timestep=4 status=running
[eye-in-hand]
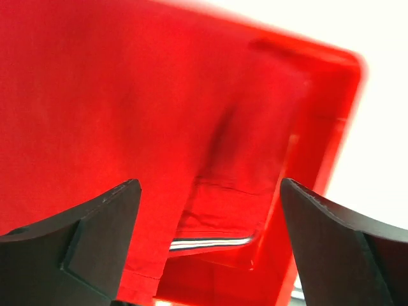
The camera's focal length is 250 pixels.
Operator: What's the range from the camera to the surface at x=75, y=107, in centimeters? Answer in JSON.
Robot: {"estimate_cm": 18.4}
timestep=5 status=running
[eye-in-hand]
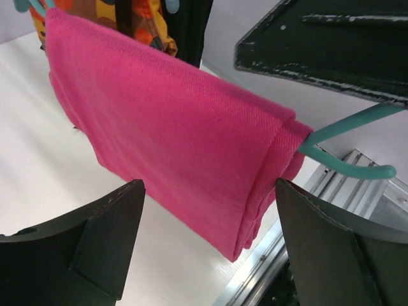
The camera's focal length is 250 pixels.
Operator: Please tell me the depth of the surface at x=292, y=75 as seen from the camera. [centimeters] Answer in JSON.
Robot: {"estimate_cm": 10.4}
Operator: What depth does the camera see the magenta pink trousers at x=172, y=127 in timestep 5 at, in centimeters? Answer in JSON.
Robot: {"estimate_cm": 17.7}
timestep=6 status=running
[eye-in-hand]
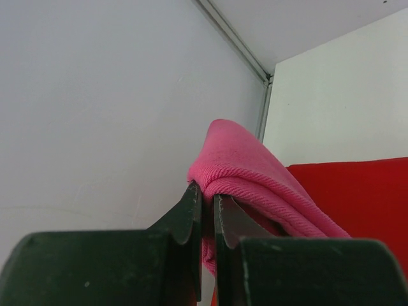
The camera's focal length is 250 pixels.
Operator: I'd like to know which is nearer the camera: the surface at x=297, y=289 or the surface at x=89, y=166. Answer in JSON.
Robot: {"estimate": "surface at x=297, y=289"}
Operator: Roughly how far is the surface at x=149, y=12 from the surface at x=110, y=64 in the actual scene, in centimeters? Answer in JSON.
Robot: {"estimate_cm": 17.5}
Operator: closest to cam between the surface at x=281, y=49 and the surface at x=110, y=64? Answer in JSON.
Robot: {"estimate": "surface at x=110, y=64"}
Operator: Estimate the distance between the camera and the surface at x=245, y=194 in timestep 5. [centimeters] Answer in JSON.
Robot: {"estimate_cm": 16.6}
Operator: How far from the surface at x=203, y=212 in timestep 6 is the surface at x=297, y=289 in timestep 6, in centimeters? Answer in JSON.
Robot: {"estimate_cm": 7.7}
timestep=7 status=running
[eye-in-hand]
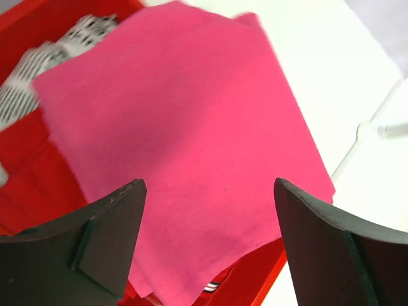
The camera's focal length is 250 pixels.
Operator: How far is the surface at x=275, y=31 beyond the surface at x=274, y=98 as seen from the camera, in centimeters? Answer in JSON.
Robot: {"estimate_cm": 18.8}
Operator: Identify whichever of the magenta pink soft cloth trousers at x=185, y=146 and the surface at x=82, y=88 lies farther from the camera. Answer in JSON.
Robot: {"estimate": "magenta pink soft cloth trousers at x=185, y=146"}
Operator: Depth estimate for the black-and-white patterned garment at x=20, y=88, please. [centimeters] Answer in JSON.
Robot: {"estimate_cm": 27.5}
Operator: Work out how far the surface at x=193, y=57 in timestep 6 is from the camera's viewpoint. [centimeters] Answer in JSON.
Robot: {"estimate_cm": 61.6}
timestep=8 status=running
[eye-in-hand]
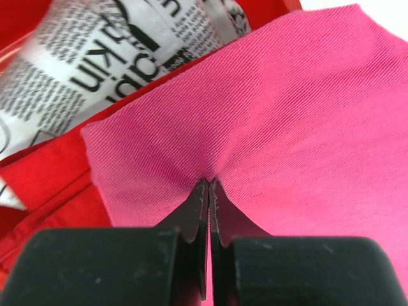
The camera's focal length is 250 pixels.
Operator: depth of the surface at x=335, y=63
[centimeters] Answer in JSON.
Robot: {"estimate_cm": 14.0}
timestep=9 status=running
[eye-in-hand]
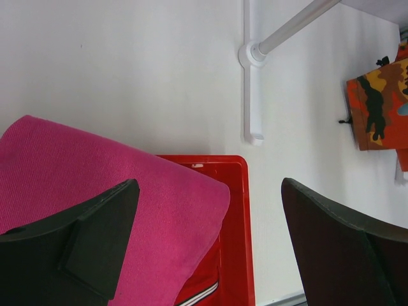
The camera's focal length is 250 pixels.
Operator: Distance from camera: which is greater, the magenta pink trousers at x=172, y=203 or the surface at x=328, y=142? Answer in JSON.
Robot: {"estimate": "surface at x=328, y=142"}
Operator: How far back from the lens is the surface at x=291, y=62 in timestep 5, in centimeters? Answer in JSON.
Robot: {"estimate_cm": 10.4}
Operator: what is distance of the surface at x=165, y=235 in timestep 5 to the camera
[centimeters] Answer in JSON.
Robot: {"estimate_cm": 40.6}
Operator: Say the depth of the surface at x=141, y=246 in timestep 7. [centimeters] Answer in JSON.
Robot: {"estimate_cm": 23.3}
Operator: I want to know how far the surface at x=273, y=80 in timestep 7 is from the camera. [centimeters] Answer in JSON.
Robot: {"estimate_cm": 27.8}
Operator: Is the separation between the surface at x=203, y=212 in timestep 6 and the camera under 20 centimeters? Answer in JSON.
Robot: {"estimate": true}
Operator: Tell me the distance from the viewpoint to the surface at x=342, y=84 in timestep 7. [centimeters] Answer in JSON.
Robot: {"estimate_cm": 50.0}
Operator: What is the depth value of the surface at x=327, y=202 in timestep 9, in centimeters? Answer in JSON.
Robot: {"estimate_cm": 10.2}
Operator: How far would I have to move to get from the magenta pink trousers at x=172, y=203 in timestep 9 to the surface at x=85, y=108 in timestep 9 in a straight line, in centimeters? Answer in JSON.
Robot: {"estimate_cm": 21.4}
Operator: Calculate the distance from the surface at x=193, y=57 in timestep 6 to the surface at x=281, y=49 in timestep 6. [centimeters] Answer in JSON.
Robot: {"estimate_cm": 27.9}
